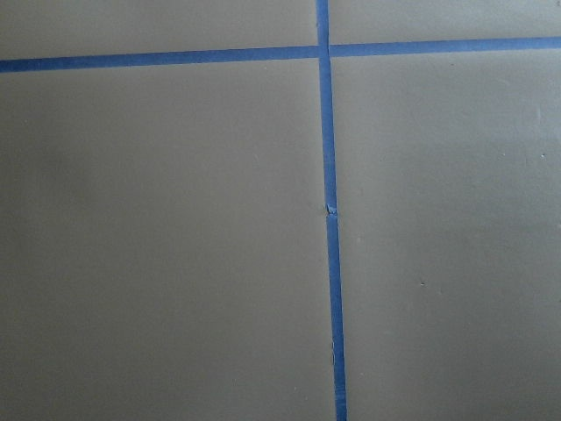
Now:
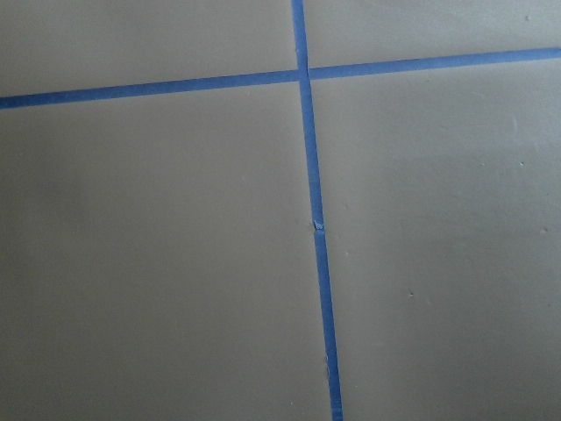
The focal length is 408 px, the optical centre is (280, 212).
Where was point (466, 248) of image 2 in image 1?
[481, 239]
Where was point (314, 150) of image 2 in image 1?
[330, 131]
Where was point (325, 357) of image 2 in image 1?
[332, 343]
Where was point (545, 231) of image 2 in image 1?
out of view
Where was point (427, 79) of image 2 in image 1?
[451, 62]
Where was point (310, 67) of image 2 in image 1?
[331, 43]
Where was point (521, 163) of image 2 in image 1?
[543, 155]
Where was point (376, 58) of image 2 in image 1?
[400, 37]
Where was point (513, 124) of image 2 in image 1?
[536, 114]
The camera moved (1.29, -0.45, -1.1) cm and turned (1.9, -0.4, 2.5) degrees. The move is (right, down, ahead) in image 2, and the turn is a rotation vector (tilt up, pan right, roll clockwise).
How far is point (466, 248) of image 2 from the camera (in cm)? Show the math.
Match in image 1: (481, 239)
Lens distortion: small
With the camera's turn undone = (481, 239) rotated by (-1.9, 0.4, -2.5) degrees = (486, 244)
Disparity in x = 486 - 466 = 20 px
Pixels from centre = 486 - 280 = 206 px
Depth = (focal length × move right - pixels from centre × move ahead) / disparity = (408 × 1.29 - 206 × (-1.1)) / 20 = (526.32 - (-226.6)) / 20 = 752.92 / 20 = 37.6 cm
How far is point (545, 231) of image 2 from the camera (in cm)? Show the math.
Match in image 1: out of view, so can't triangulate
Depth ≈ 37.0 cm
